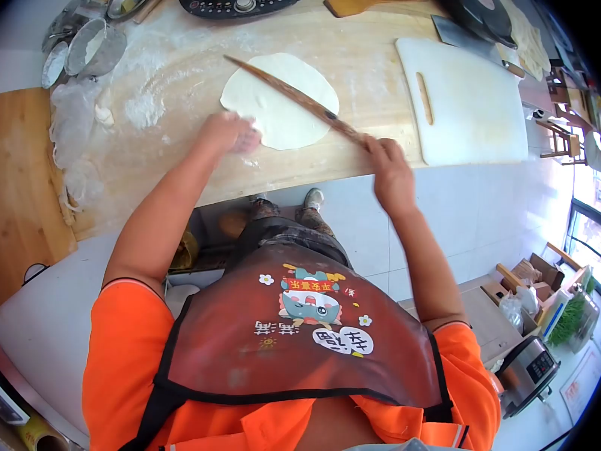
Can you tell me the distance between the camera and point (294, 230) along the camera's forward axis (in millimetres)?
510

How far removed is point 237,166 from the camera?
0.432 m

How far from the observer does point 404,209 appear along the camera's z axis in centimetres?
36.3

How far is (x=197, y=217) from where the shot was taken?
126.2cm

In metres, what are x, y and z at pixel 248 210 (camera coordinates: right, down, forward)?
(-0.252, -0.073, 1.108)

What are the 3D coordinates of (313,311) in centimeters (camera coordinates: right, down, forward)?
(1.6, 9.8, 25.2)

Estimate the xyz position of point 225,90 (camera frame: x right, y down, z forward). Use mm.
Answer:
(-139, -269, 382)

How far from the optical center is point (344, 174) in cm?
45.9

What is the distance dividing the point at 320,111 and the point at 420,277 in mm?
344

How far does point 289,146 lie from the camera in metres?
0.422

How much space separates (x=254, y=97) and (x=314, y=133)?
0.135 metres

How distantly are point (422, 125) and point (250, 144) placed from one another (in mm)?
359

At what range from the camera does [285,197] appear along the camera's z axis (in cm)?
119.6

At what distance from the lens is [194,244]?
43.64 inches

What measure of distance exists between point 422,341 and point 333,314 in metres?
0.115

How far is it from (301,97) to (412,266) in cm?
35.8

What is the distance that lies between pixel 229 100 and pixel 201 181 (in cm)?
19.1

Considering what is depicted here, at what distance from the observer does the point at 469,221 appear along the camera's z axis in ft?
4.149
